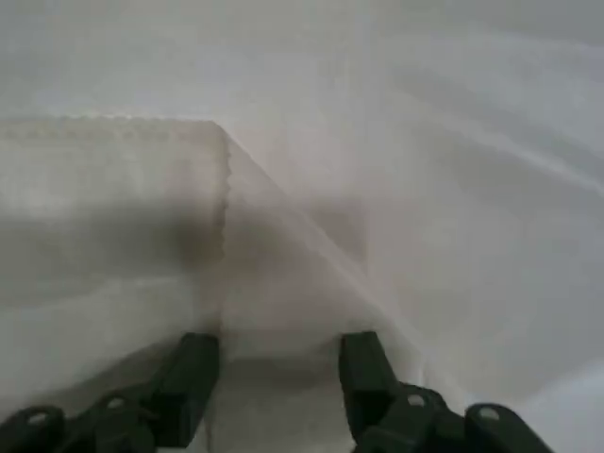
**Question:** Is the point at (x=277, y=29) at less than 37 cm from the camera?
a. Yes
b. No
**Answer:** a

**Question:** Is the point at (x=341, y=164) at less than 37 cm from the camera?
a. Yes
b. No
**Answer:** a

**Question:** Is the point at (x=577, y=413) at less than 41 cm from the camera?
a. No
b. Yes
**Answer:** b

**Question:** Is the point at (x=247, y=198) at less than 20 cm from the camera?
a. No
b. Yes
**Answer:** b

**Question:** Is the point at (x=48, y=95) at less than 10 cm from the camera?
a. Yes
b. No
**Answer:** b

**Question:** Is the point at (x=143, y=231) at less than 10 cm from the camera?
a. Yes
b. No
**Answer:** b

